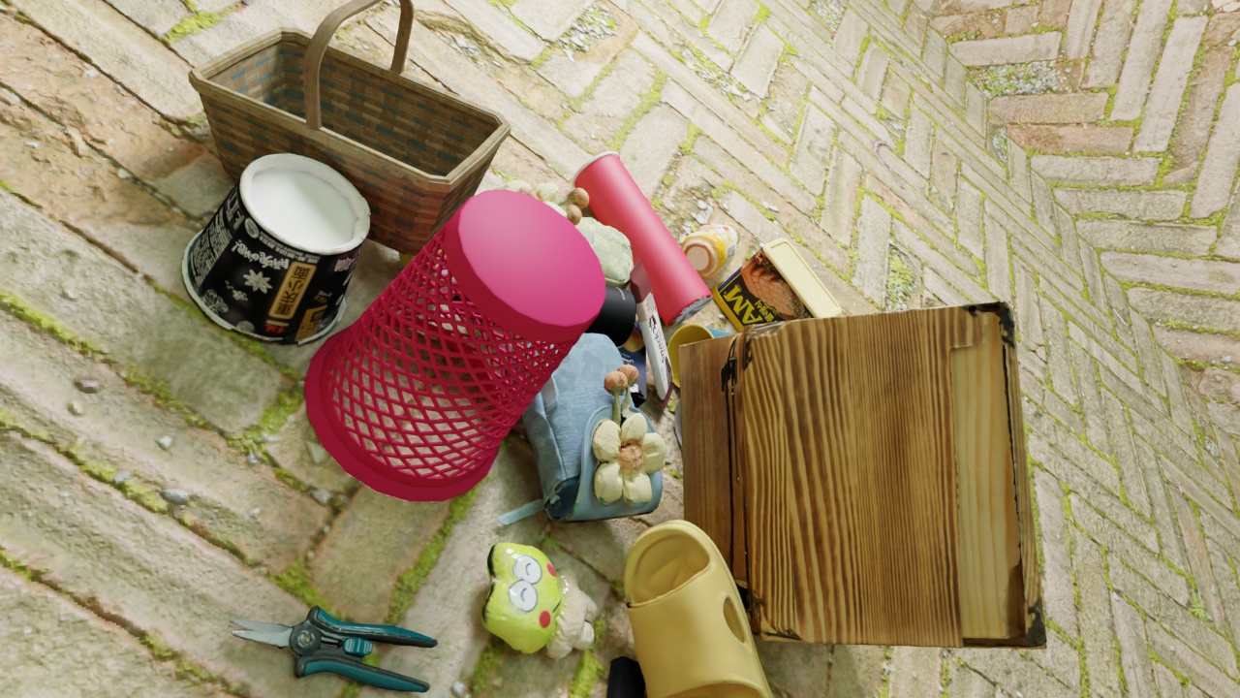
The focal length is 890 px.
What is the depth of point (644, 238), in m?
1.058
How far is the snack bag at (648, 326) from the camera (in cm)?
97.5
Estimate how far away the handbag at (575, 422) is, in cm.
82.3
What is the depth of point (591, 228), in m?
0.888
